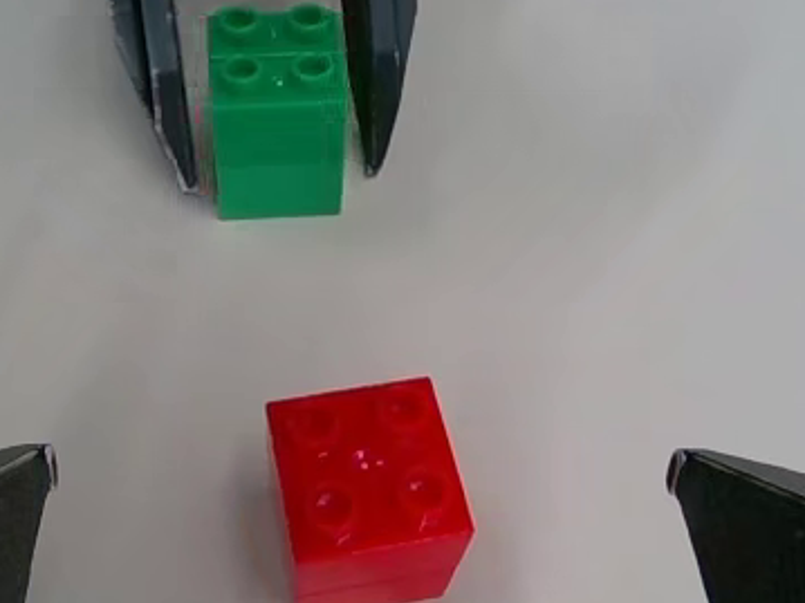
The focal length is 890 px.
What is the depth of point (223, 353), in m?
0.199
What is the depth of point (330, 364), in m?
0.197
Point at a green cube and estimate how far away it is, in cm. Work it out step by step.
Position in the image: (279, 63)
Opposite edges: (276, 15), (282, 217)
Apparent size = √((282 - 276)² + (217 - 15)²) = 202 px
Physical size ≈ 4.5 cm
Depth = focal length × physical size / apparent size = 890 × 4.5 / 202 = 19.8 cm
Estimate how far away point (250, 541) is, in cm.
17.6
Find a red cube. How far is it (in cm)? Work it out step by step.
Position in the image: (368, 478)
Opposite edges: (282, 512), (459, 484)
Apparent size = √((459 - 282)² + (512 - 484)²) = 179 px
Physical size ≈ 2.9 cm
Depth = focal length × physical size / apparent size = 890 × 2.9 / 179 = 14.4 cm
